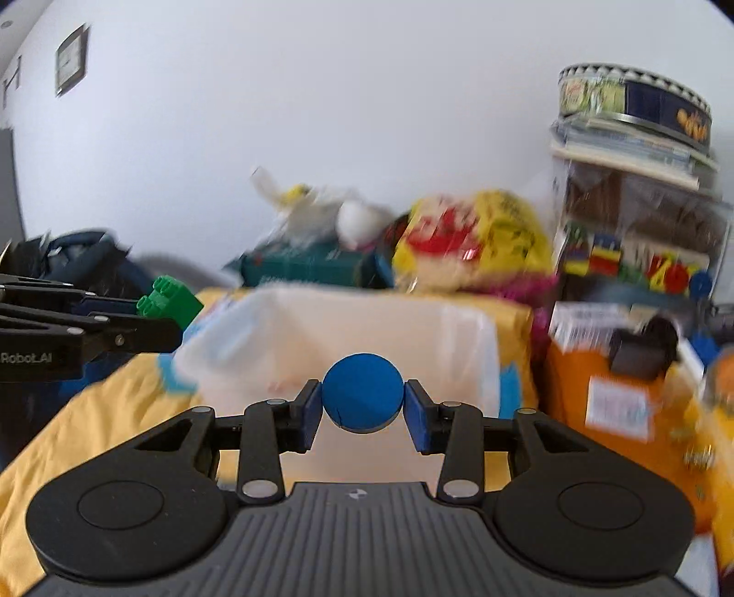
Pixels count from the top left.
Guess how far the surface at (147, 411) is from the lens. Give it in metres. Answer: 0.371 metres
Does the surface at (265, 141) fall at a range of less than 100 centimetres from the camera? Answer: yes
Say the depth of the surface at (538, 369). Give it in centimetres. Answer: 44.3 centimetres
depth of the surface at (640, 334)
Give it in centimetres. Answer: 29.0 centimetres
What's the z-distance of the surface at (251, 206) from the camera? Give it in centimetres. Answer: 83.3 centimetres
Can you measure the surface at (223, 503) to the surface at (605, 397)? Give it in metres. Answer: 0.342 metres
